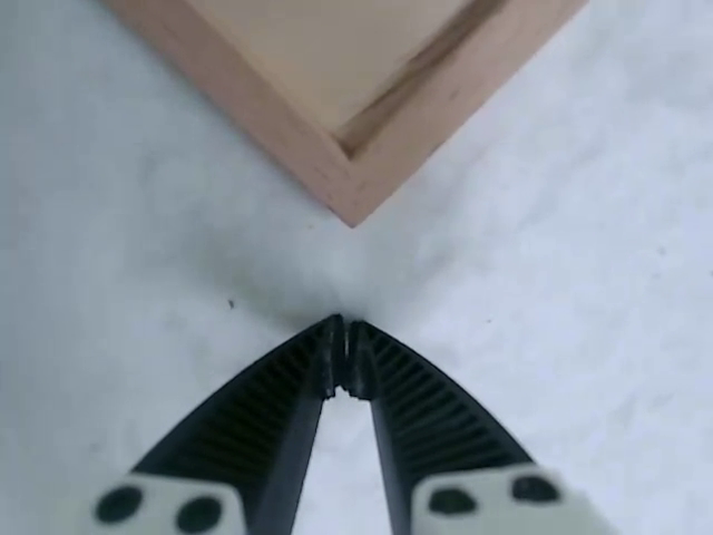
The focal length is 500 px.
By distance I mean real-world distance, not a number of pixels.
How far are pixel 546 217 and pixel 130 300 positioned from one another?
0.307 ft

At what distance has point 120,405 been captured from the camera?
5.00 inches

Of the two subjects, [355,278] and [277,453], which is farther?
[355,278]

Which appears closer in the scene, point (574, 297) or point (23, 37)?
point (23, 37)

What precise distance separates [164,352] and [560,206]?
0.10 metres

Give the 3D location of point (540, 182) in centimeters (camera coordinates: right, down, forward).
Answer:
(3.5, -1.7, 10.2)

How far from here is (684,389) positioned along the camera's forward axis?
12.2cm

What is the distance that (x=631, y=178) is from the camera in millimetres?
102

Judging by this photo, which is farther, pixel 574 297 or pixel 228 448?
pixel 574 297

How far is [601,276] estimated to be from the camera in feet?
0.36

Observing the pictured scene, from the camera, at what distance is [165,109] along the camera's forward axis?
3.84 inches

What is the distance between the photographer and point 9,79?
0.10 metres

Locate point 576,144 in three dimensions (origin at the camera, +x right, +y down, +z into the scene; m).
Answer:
(0.041, -0.024, 0.099)

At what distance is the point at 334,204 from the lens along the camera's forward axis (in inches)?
3.75

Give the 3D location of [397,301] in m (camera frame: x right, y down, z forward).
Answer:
(0.007, 0.008, 0.113)

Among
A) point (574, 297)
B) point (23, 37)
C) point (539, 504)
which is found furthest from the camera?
point (574, 297)

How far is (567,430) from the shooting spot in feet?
0.42

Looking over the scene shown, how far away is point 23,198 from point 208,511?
0.08m

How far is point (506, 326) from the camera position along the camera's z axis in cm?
11.6

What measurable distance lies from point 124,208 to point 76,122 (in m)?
0.02

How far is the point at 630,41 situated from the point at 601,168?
0.076 feet

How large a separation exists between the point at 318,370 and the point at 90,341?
0.189 ft

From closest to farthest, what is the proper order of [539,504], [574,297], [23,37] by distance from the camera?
1. [539,504]
2. [23,37]
3. [574,297]
